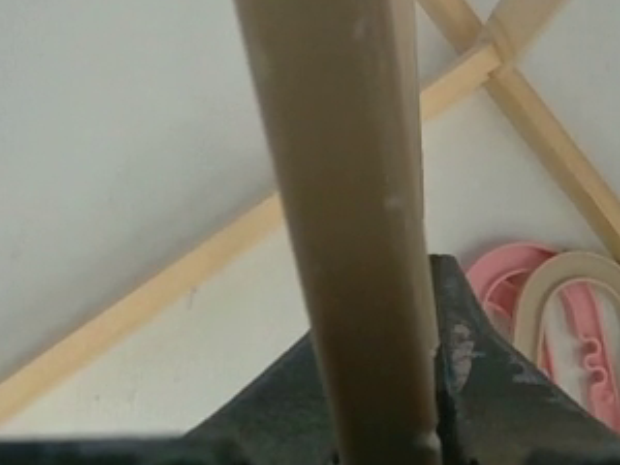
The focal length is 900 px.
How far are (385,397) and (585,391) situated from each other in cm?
40.2

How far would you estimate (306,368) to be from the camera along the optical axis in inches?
3.79

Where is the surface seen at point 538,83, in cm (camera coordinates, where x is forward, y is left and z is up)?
(47.5, -12.5, 8.1)

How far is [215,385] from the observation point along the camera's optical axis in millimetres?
452

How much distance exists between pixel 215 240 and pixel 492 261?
0.455 feet

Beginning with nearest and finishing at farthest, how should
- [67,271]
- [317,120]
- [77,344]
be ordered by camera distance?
[317,120]
[77,344]
[67,271]

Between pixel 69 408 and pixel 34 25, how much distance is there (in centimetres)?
19.4

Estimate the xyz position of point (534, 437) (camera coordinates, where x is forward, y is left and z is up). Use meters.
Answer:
(0.076, -0.019, -0.017)

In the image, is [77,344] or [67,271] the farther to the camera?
[67,271]

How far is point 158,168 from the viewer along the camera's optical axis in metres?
0.466

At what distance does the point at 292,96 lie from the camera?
0.062 metres

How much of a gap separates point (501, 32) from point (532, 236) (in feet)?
0.366

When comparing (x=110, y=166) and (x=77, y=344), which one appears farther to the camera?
(x=110, y=166)

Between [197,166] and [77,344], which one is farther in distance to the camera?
[197,166]

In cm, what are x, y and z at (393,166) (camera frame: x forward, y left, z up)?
(6.6, -0.6, 0.5)

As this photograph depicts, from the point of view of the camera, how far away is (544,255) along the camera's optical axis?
45.3cm

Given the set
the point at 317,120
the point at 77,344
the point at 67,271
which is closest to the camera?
the point at 317,120

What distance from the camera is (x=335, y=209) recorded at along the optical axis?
6.7 centimetres

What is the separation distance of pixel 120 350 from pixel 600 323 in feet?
0.789

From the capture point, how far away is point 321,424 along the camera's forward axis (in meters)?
0.081

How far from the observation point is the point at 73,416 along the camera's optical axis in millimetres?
449

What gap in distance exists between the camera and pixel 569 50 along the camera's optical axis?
1.568 ft

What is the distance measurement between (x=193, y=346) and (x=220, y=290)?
1.17 inches
